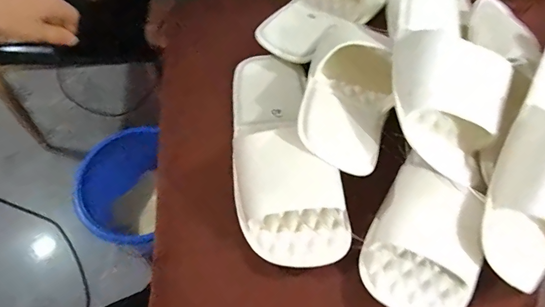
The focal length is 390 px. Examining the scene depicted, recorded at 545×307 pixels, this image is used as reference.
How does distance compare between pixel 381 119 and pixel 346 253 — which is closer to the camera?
pixel 346 253

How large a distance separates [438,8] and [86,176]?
2.874ft

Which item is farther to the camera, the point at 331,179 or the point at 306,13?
the point at 306,13

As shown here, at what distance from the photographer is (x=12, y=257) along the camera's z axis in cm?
112.5

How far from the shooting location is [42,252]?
3.789 ft

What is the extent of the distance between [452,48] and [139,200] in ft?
2.935

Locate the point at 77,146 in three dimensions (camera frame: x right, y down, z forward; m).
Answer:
(-0.614, -0.022, 1.223)

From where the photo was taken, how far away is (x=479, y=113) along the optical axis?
12.82 inches

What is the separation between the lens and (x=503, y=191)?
1.009 ft

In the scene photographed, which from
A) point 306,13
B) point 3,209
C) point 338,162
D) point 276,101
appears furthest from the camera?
point 3,209

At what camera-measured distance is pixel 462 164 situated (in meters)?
0.329

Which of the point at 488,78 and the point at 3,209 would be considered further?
the point at 3,209

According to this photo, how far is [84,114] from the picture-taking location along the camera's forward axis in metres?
1.233

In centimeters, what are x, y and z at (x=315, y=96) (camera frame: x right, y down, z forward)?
(4.1, -5.3, 35.9)

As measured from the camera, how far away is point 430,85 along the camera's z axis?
31.8cm

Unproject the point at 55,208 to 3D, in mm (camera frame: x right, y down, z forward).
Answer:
(-634, 160, 1141)

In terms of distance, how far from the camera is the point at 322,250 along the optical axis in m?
0.336

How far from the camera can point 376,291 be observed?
31.6 centimetres

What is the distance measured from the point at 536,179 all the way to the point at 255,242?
232 mm

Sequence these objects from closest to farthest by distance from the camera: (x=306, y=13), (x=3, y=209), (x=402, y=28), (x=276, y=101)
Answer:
(x=402, y=28)
(x=276, y=101)
(x=306, y=13)
(x=3, y=209)

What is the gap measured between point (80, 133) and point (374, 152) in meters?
1.127

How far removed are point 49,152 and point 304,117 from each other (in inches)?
45.30

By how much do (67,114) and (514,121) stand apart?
1.269 metres
